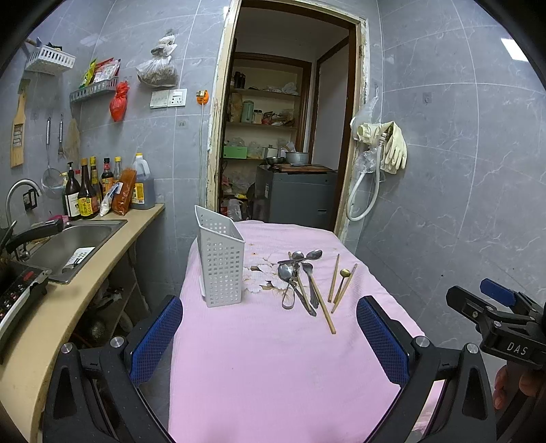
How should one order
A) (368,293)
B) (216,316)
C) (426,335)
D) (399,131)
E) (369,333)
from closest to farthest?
1. (369,333)
2. (216,316)
3. (368,293)
4. (426,335)
5. (399,131)

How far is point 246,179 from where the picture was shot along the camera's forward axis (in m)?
2.155

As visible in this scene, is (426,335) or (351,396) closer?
(351,396)

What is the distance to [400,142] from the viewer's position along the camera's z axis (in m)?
0.723

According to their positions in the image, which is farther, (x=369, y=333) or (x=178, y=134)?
(x=178, y=134)

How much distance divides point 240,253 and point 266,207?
1.154 m

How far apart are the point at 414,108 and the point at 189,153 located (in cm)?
105.0

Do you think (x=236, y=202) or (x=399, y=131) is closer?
(x=399, y=131)

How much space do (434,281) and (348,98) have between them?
1.027m

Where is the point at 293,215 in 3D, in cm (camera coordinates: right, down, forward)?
(16.4, -15.7, 145.3)

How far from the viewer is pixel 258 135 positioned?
6.861ft

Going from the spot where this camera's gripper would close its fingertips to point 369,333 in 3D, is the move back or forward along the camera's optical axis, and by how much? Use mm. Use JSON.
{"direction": "back", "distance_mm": 43}

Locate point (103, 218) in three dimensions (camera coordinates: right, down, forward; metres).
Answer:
(-0.708, -0.083, 0.686)

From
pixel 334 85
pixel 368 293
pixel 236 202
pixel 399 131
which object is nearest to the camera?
pixel 368 293

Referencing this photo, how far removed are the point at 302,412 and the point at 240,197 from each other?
6.698 feet

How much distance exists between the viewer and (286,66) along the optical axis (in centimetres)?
170.9

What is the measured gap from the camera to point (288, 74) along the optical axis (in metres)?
1.827

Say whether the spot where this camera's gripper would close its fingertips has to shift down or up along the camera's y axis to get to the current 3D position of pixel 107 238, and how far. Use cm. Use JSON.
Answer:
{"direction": "up", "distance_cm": 3.2}

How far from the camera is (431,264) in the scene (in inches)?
25.37

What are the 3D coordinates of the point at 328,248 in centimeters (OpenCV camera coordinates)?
(19.1, 3.5, 66.2)

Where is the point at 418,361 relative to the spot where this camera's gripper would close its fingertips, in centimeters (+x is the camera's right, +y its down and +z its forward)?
(5.6, 1.1, -7.7)

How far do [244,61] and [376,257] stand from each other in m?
2.215

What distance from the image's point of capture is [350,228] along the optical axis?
44.98 inches

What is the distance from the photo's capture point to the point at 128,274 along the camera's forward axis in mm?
873

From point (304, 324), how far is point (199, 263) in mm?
296

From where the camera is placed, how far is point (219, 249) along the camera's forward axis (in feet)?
1.094

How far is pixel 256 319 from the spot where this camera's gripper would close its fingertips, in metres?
0.263
